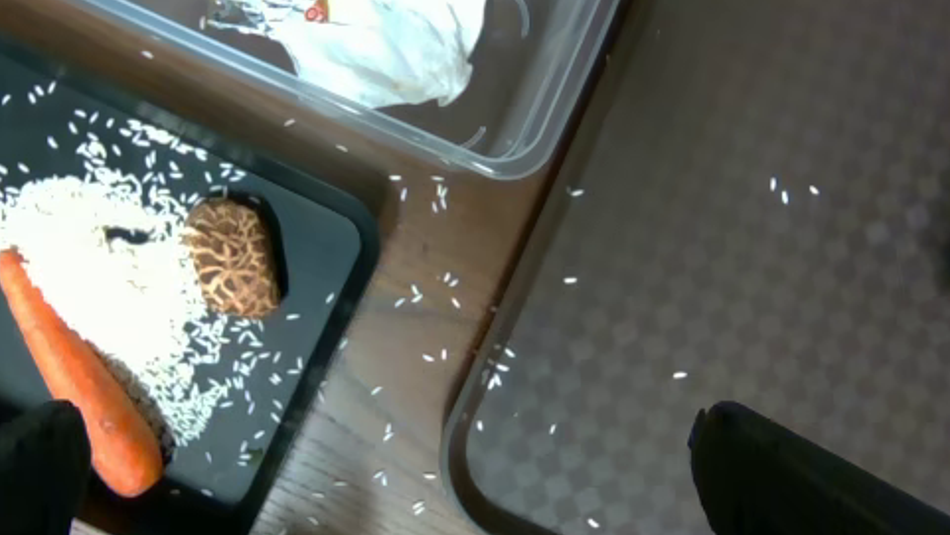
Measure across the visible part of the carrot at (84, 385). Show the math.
True size ≈ 14.2 cm
Edges: (4, 251), (146, 488)
Size in pixels = √((146 - 4)² + (488 - 251)²) = 276 px
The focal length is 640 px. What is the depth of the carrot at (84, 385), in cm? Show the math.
Distance = focal length × true size / size in pixels = 640 × 14.2 / 276 = 32.9 cm
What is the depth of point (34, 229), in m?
0.334
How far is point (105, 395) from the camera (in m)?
0.314
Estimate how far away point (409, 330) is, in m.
0.339
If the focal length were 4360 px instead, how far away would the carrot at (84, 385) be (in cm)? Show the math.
Distance = focal length × true size / size in pixels = 4360 × 14.2 / 276 = 224.3 cm
